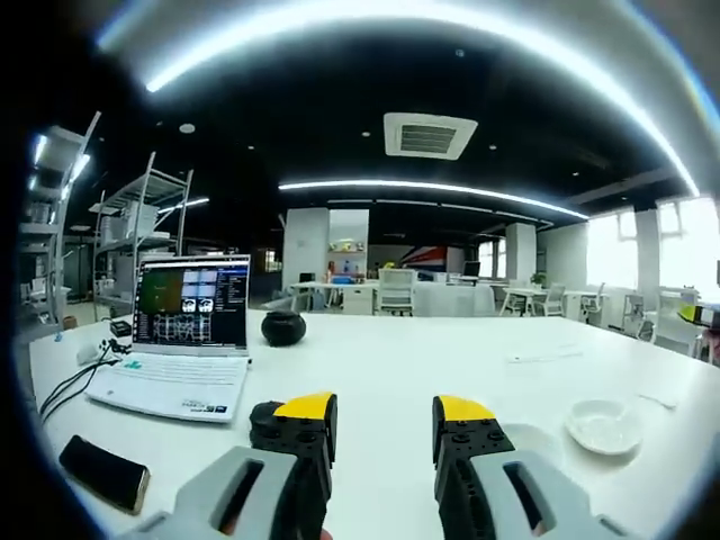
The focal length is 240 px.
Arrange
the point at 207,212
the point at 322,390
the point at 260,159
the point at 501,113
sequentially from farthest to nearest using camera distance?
1. the point at 207,212
2. the point at 260,159
3. the point at 501,113
4. the point at 322,390

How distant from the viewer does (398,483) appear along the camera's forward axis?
0.19 metres

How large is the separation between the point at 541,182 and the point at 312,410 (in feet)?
14.36

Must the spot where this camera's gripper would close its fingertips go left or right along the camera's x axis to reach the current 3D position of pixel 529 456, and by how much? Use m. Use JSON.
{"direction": "right", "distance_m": 0.050}

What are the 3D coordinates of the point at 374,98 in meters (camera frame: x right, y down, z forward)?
(-0.049, -1.806, 1.722)

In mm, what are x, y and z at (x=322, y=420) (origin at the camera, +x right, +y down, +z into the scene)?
(-22, 52, 82)

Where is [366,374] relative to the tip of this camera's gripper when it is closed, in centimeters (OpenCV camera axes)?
(-2.5, 12.9, 35.6)

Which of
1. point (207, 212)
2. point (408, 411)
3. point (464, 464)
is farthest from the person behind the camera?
point (207, 212)

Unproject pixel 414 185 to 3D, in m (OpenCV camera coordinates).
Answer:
(0.606, -1.779, 3.775)

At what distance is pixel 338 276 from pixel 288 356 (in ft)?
11.53

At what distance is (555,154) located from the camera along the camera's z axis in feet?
6.85

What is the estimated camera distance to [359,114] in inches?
77.86

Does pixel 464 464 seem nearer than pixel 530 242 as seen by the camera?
Yes

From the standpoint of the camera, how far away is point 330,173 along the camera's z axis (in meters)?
3.46

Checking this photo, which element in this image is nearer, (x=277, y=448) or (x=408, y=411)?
(x=277, y=448)

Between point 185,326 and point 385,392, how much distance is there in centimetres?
46.7

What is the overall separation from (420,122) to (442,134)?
328 mm

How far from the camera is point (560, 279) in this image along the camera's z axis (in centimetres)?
483.7

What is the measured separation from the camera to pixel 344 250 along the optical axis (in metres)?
4.06

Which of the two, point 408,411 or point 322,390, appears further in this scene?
point 322,390

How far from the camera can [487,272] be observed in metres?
5.31

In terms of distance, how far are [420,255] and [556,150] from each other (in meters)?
3.68

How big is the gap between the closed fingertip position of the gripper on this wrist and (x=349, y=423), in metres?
0.23

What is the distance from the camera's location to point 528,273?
5.15 metres

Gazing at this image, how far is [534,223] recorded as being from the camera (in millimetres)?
5119

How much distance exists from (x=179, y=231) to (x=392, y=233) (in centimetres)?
433.3

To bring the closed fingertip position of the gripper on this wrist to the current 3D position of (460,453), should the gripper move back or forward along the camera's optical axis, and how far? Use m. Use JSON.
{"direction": "back", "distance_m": 0.063}
